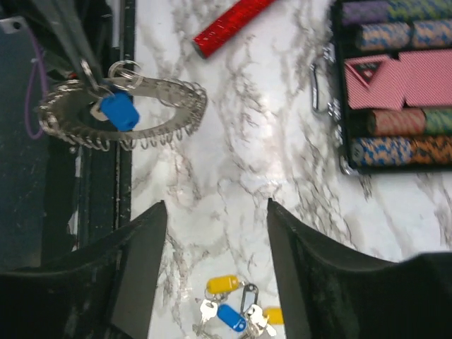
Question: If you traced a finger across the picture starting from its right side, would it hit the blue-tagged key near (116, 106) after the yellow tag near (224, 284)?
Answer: yes

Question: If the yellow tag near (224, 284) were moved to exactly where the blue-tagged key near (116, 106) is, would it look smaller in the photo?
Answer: no

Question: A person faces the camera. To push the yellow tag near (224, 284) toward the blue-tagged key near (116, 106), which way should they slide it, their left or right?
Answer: right

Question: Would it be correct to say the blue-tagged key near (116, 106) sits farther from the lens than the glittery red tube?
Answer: no

